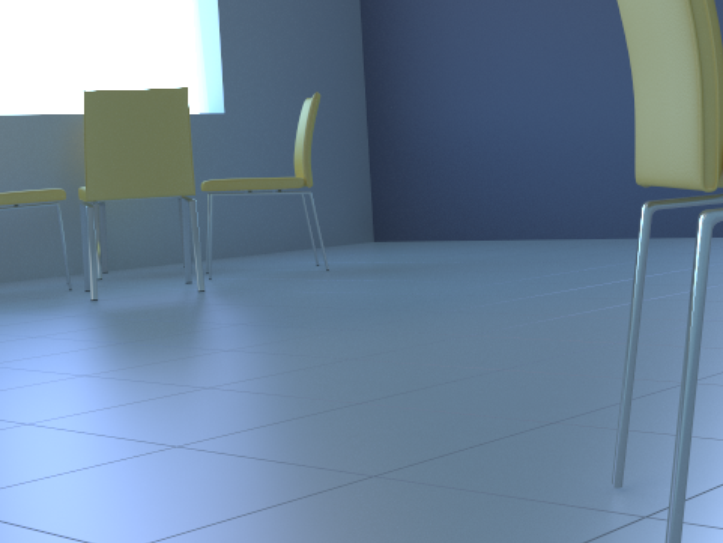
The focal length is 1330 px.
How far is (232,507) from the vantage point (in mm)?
1523

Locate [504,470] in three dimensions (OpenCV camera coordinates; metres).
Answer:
(0.17, 0.24, 1.60)

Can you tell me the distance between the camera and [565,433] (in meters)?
1.78

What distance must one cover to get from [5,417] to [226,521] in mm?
911

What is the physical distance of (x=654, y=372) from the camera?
2.24m

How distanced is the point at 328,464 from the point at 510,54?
199 inches

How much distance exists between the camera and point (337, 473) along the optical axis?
166cm

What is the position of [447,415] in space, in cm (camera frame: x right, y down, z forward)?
(13, 21, 198)

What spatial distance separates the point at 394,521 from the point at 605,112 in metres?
4.97

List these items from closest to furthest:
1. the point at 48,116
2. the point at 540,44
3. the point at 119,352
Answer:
the point at 119,352 < the point at 48,116 < the point at 540,44

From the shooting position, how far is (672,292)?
3.54m

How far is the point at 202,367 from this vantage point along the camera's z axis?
8.86 feet

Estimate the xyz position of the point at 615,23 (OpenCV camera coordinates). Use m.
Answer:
(1.18, -1.15, 6.06)

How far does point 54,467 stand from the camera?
1825 mm

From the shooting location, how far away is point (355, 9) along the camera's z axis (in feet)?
23.7

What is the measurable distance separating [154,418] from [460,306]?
1.54m

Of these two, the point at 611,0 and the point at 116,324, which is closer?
the point at 116,324

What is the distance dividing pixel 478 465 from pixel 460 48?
5.31 metres

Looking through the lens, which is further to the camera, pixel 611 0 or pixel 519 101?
pixel 519 101

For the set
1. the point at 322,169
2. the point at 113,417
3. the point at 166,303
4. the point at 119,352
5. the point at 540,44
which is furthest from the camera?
the point at 322,169

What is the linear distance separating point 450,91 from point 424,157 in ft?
1.28

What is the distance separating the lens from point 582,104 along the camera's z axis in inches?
246

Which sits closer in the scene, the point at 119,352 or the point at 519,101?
the point at 119,352
